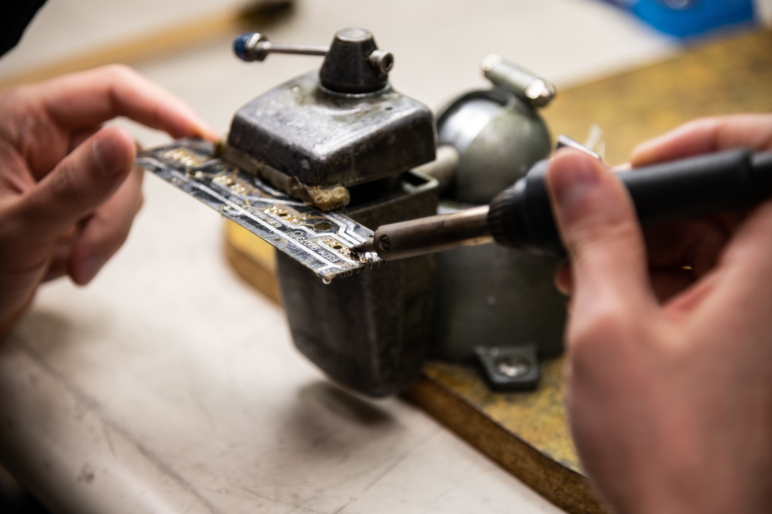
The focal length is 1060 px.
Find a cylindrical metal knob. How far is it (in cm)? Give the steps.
Position in the image: (518, 80)
Opposite edges: (482, 61), (551, 99)
Size in the image = sqrt((551 - 482)**2 + (99 - 61)**2) = 79 px
Real size ~ 3.6 cm
Distance from the camera = focal length * real size / size in the image = 1060 * 3.6 / 79 = 48.3 cm
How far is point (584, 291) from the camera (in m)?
0.326
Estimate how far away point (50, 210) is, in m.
0.438
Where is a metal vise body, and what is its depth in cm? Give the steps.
Position in the image: (359, 180)
Opposite edges: (319, 47), (383, 393)
Size in the image = sqrt((383 - 319)**2 + (393 - 47)**2) = 352 px
Real size ~ 14.2 cm
Distance from the camera = focal length * real size / size in the image = 1060 * 14.2 / 352 = 42.8 cm
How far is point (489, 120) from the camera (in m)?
0.474
